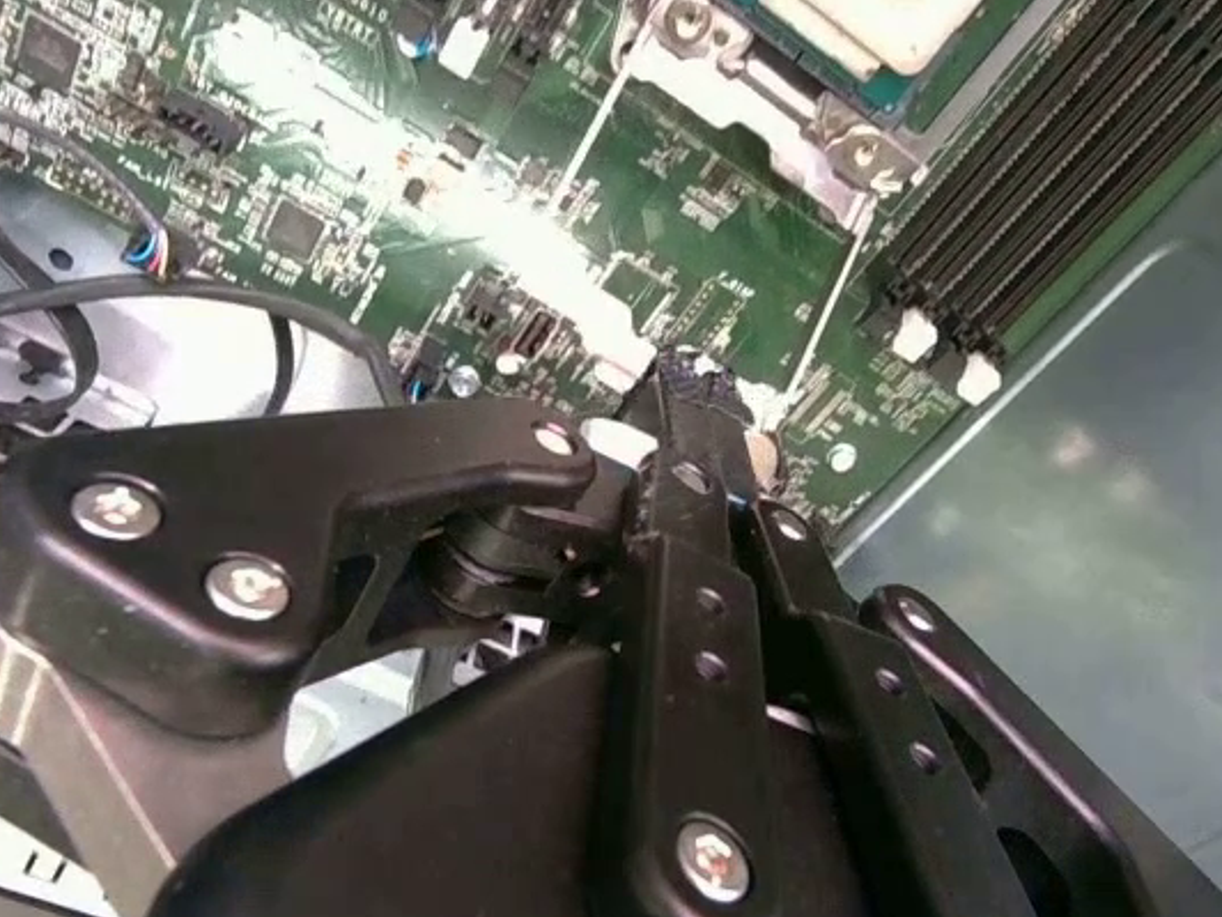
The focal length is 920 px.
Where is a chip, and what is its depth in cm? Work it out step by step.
Location: (49, 54)
Edges: (19, 43), (77, 63)
Apparent span = sqrt((77 - 19)^2 + (63 - 43)^2) = 61 px
Real span ≈ 1.2 cm
Depth = focal length * real span / apparent span = 920 * 1.2 / 61 = 18.1 cm
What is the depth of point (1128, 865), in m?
0.090
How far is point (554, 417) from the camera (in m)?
0.119
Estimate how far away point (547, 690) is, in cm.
7.8
